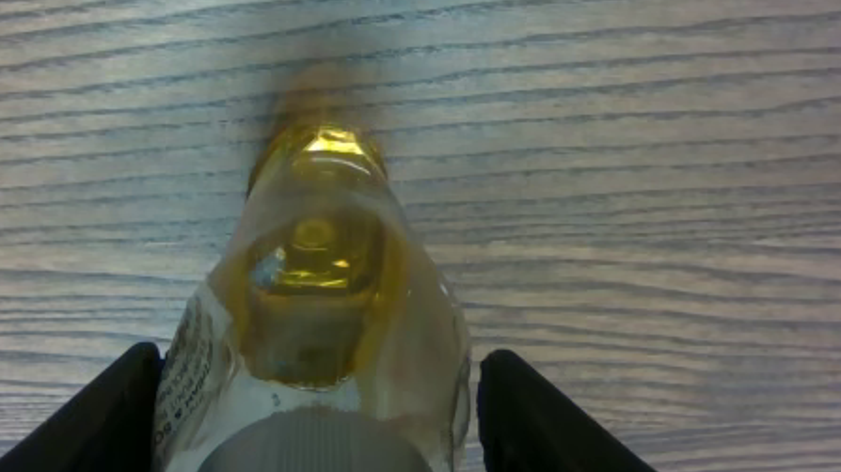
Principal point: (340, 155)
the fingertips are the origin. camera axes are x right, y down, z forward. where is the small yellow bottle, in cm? (-0.2, -1.0, -2.3)
